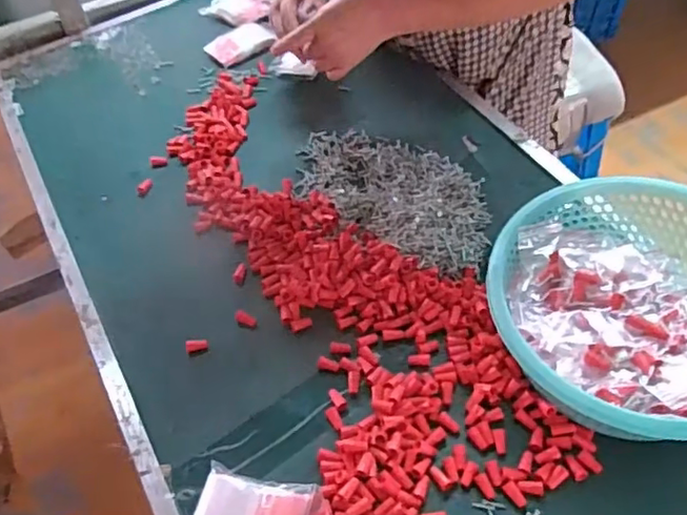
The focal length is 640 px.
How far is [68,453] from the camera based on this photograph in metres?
1.46

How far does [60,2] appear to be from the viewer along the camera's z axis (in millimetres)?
1066

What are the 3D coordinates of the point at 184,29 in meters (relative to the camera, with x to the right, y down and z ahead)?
(-0.263, -0.375, 1.074)

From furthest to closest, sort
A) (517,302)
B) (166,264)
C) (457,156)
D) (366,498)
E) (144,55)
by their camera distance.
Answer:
(144,55) > (457,156) > (166,264) > (517,302) > (366,498)

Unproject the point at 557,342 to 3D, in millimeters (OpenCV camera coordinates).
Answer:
(192, 77, 579)

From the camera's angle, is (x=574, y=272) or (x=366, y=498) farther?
(x=574, y=272)

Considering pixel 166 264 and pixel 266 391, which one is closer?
pixel 266 391

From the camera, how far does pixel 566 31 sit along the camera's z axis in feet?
3.25

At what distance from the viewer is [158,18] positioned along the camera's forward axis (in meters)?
1.12

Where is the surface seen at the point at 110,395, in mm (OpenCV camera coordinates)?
(-246, 146, 663)

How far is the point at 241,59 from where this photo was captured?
3.284 feet

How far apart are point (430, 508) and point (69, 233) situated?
1.821 feet

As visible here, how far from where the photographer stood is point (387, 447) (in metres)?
0.59

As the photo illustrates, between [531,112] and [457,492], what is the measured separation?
67.1 centimetres

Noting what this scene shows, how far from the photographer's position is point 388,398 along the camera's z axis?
62.5 centimetres

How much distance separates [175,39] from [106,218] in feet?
1.28

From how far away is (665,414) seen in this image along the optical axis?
532mm

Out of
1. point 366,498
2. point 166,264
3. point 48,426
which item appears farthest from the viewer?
point 48,426

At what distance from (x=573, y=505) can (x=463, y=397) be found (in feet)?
0.45

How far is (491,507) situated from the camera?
22.19 inches

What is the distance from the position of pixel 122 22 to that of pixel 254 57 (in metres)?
0.29

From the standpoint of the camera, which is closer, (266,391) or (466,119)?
(266,391)

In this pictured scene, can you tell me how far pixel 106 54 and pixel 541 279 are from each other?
0.80m
